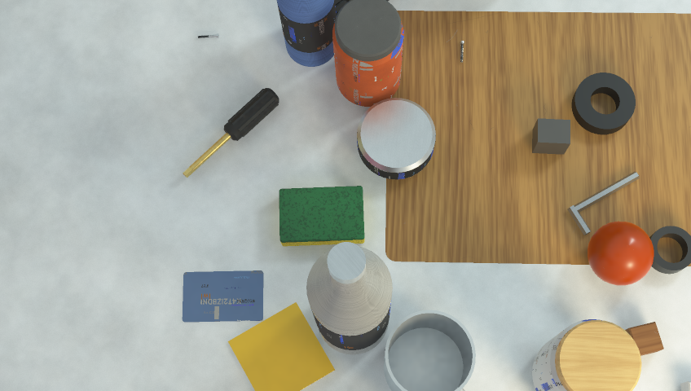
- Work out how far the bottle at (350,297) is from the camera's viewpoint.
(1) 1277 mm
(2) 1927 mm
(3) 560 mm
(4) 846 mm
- 4
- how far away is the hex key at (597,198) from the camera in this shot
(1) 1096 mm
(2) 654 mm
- 1
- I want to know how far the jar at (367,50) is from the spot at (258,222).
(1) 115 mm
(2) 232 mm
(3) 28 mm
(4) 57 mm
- 2
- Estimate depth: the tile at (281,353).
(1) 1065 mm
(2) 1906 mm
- 1
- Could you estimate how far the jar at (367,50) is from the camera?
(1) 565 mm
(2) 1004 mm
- 2
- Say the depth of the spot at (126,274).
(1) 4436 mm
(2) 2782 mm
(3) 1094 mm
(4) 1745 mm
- 3
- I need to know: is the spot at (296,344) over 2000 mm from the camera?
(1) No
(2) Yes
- 1
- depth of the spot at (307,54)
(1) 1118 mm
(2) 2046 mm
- 1
